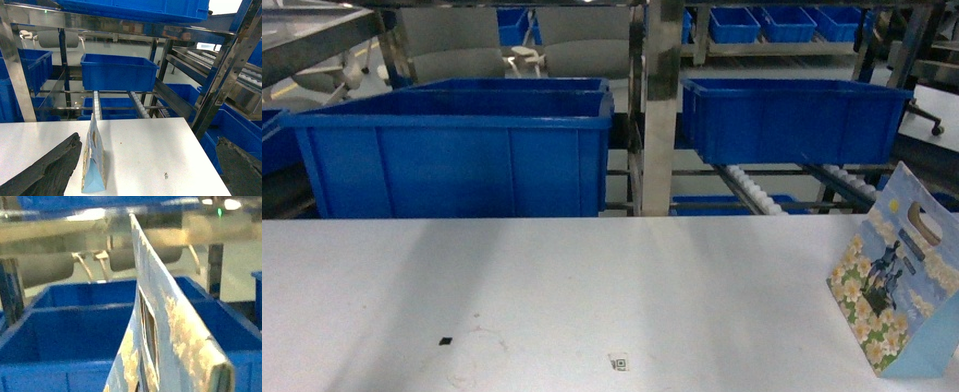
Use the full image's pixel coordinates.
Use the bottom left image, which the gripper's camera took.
Question: Find out if point x=58, y=305 is farther than 50cm from the camera
Answer: Yep

Question: Camera distance of point x=72, y=201, in cm?
Answer: 67.2cm

Question: what's the real distance point x=58, y=305 to point x=11, y=267
Use cm.
Answer: 18.1cm

